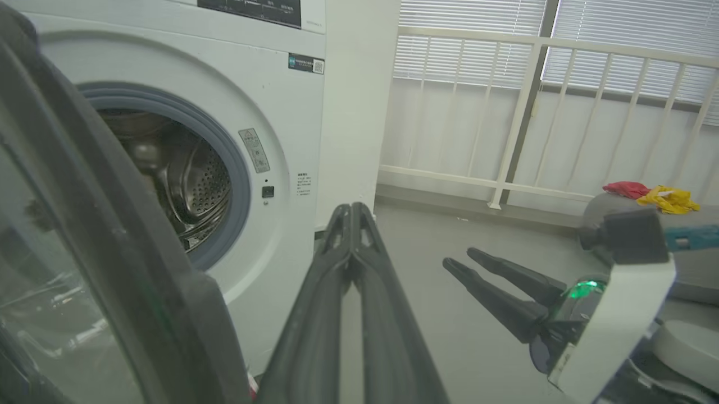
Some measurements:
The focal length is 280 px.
Q: Tell me the distance between the camera and the spot at x=310, y=62. Roughly is fine.
A: 472mm.
Q: Tell me the distance between the camera and the spot at x=144, y=78. Roughly is fine.
A: 367mm.
Q: Tell me the distance between the camera and the spot at x=544, y=150. Roughly is fine.
A: 1796mm.
Q: Tell me the distance between the camera and the spot at x=259, y=86. Roughly is fine.
A: 438mm.
Q: Tell me the distance between the camera and the spot at x=208, y=107. Roughly is fine.
A: 421mm.
Q: Tell me the distance between the camera and the spot at x=83, y=68. Roughly is fine.
A: 329mm.
Q: Depth estimate for the spot at x=644, y=54, please. Roughly is fine.
A: 1433mm.
Q: If I drew a straight line from the spot at x=544, y=150 to the spot at x=310, y=62, how long would it be? Roughly is fine.
A: 1873mm.
